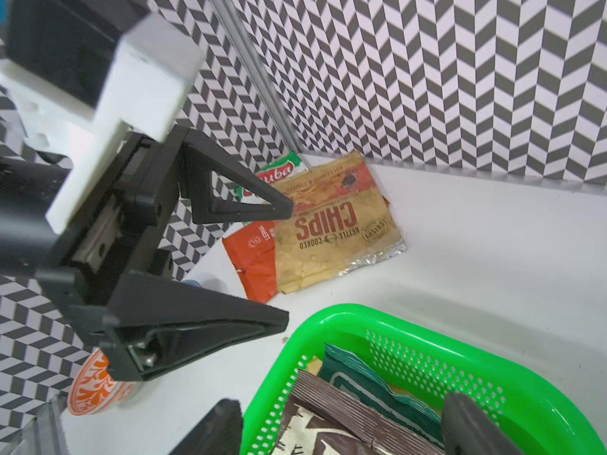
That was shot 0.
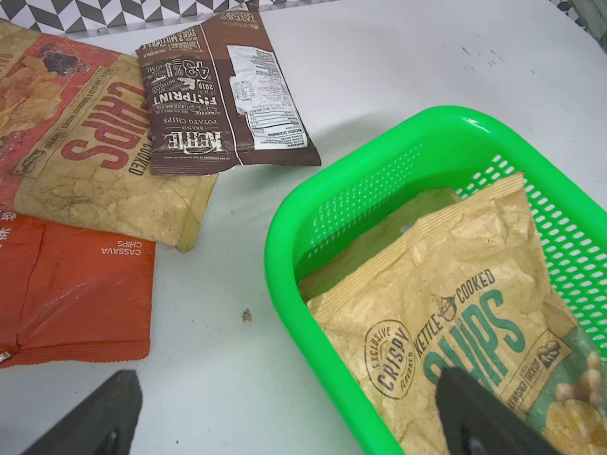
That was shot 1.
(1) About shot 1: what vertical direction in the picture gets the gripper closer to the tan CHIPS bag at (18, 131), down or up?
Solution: up
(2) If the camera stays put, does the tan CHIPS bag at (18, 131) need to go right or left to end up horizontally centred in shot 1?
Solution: right
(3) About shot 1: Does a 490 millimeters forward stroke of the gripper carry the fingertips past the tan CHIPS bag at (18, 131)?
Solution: yep
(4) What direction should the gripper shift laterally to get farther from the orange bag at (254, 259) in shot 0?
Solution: right
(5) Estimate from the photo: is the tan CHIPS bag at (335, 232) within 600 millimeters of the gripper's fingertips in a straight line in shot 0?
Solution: yep
